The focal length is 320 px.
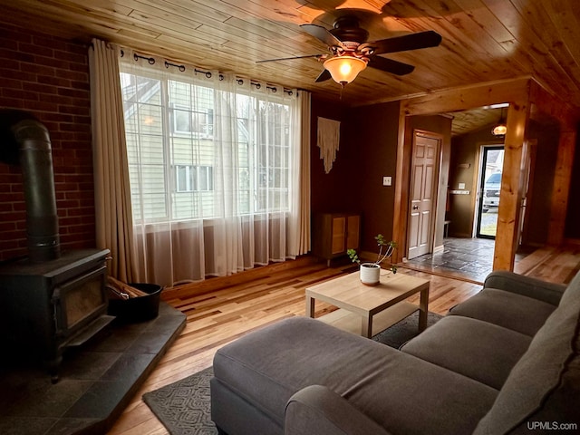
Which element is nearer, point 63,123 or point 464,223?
point 63,123

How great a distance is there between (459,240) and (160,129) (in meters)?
6.53

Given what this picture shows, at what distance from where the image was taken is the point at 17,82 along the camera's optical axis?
2477 millimetres

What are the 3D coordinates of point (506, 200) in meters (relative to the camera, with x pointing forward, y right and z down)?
(3.58, 2.40, -0.19)

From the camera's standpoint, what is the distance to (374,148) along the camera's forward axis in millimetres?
4973

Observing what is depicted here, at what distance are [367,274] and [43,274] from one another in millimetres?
2178

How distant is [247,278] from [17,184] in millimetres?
2485

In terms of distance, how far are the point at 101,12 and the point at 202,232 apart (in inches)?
83.0

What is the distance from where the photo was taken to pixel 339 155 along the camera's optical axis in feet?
17.0

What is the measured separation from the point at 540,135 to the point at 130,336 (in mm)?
7757

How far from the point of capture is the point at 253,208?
4066 mm

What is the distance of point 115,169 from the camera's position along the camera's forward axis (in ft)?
9.53

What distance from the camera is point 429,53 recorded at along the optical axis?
2932 mm

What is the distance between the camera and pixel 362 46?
2.11m

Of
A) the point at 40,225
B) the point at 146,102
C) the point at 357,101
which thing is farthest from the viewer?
the point at 357,101

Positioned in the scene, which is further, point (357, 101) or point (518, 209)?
point (357, 101)

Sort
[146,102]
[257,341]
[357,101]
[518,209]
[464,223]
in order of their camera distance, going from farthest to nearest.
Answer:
[464,223]
[357,101]
[518,209]
[146,102]
[257,341]

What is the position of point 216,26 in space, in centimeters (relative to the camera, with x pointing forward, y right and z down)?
(245, -56, -145)

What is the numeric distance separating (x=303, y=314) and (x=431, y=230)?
3524mm

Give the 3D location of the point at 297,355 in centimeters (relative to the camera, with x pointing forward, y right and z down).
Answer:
(146, 3, 62)

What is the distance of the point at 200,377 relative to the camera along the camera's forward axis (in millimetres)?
2148

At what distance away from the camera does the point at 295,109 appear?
434 centimetres

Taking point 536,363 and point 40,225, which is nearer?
point 536,363
